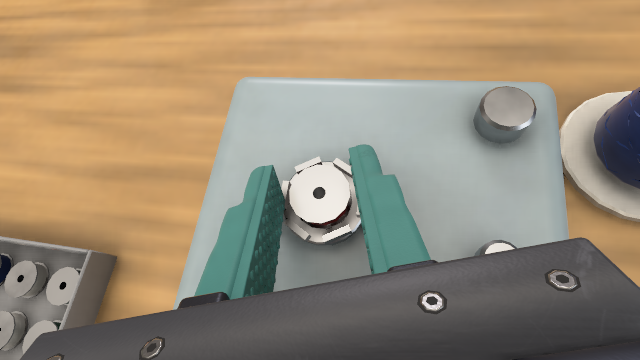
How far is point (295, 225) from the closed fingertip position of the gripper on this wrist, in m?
0.03

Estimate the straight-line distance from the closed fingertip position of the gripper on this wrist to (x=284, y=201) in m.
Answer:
0.02

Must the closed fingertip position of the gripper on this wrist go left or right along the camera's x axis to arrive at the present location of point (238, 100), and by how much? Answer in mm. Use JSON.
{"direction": "left", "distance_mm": 46}

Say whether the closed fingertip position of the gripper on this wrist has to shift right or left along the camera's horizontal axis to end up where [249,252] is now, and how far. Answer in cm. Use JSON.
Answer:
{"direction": "left", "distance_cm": 1.9}

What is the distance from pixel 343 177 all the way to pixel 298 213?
26 millimetres

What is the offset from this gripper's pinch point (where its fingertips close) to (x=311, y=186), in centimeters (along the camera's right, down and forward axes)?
(-0.2, 0.5, 0.2)

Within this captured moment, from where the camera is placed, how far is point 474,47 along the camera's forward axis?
28.6cm

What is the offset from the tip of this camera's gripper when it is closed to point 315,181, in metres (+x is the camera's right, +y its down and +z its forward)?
(0.000, 0.003, 0.003)

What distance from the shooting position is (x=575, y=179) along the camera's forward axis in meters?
0.23

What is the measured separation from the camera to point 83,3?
39.9 centimetres

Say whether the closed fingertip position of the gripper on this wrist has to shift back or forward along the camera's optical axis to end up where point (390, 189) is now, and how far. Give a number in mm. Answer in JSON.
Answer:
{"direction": "back", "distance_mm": 42}

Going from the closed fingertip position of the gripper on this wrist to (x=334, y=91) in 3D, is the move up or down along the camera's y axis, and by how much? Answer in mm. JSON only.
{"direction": "up", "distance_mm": 48}

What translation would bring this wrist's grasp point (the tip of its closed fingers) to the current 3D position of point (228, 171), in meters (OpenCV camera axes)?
(-0.048, -0.002, 0.032)

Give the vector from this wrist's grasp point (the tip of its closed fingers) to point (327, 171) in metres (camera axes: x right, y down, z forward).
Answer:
(0.005, -0.002, 0.004)

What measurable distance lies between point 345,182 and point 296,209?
0.03 m

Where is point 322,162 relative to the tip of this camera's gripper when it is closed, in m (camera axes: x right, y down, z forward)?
(0.003, -0.007, 0.018)

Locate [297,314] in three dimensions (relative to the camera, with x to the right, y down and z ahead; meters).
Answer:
(-0.004, 0.024, 0.061)

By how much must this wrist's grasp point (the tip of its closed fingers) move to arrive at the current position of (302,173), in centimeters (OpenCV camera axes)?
(-0.6, -0.1, 0.6)

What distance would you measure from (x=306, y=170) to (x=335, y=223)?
28mm

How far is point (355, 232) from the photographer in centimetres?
16.1
